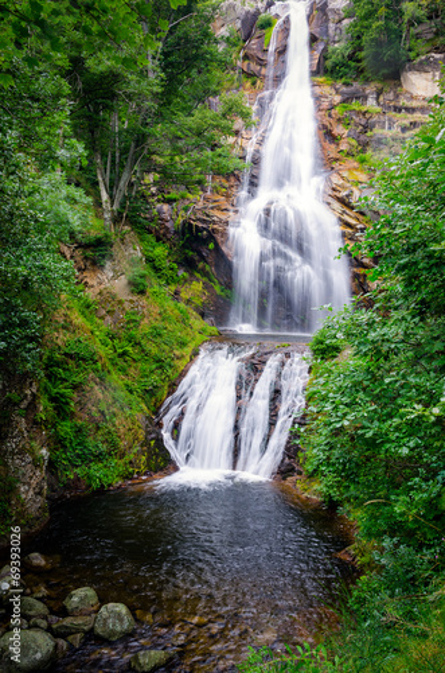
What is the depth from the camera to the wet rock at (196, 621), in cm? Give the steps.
Opposite edges: (186, 619), (207, 622)
Real size across the view ≈ 25.3 cm
Size in the image = √((207 − 186)² + (622 − 619)²) = 21 px
Focal length ≈ 340 px
Distance = focal length × real size ÷ size in the image = 340 × 25.3 ÷ 21 = 409.6 cm
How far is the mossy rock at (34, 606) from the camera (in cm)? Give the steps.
Opposite edges: (20, 610), (49, 610)
Real size across the view ≈ 32.9 cm
Size in the image = 49 − 20 = 29 px
Distance = focal length × real size ÷ size in the image = 340 × 32.9 ÷ 29 = 385.7 cm
